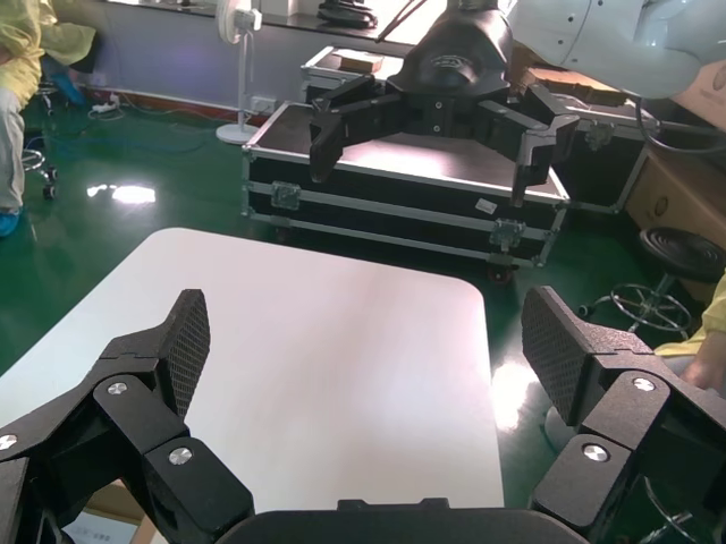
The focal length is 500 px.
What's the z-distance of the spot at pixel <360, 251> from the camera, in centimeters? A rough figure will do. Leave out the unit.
226
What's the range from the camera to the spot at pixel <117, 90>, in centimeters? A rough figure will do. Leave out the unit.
362
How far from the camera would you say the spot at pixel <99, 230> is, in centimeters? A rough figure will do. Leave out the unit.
225
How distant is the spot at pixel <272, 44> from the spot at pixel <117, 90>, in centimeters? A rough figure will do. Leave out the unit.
133
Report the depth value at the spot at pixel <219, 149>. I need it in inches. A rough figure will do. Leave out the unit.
127
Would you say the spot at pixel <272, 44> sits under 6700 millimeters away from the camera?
yes
